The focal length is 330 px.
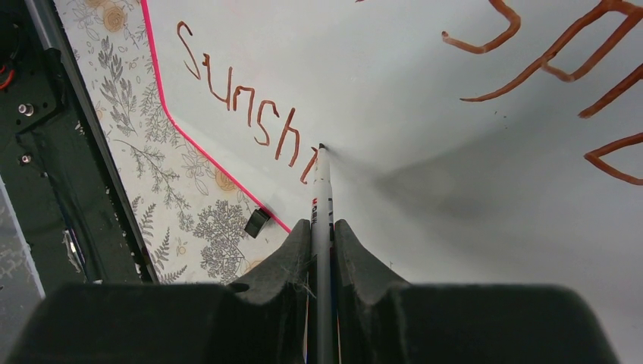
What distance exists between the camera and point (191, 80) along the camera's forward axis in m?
0.235

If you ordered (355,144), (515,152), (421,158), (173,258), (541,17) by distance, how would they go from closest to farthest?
(541,17), (515,152), (421,158), (355,144), (173,258)

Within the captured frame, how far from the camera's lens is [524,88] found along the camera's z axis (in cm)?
10.6

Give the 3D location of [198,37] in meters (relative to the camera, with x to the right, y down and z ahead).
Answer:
(-0.078, -0.092, 0.201)

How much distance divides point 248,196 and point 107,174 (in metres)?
0.166

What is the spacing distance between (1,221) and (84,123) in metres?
0.155

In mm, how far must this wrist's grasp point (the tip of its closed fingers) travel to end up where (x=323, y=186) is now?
19

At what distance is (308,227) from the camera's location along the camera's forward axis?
0.431 ft

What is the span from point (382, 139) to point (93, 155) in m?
0.339

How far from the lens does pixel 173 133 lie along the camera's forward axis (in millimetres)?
333

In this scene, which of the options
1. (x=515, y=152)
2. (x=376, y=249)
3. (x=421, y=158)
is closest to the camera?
(x=515, y=152)

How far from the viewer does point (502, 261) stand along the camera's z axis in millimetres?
154

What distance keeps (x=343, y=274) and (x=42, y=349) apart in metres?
0.064

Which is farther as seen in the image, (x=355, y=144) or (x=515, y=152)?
(x=355, y=144)

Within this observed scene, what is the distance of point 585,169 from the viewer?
0.357ft

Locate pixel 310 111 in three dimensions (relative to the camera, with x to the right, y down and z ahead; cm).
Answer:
(-0.8, -4.0, 17.5)

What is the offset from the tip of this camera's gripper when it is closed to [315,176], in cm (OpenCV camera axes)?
(-0.4, -2.3, 1.4)

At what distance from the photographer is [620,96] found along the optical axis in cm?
9.3

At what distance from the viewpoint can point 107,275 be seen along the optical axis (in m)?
0.348

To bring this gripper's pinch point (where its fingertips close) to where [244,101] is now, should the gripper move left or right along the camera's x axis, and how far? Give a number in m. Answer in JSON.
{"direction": "left", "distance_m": 0.051}

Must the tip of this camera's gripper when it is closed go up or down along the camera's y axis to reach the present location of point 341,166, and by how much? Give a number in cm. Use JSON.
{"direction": "up", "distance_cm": 2.9}

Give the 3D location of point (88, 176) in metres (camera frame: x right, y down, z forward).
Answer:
(-0.256, -0.010, 0.351)

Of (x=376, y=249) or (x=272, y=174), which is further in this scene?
(x=272, y=174)

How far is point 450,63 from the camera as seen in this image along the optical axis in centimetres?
11.5

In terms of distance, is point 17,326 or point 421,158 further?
point 17,326

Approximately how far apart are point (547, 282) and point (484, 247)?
2.9 centimetres

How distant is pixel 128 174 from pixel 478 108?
0.345m
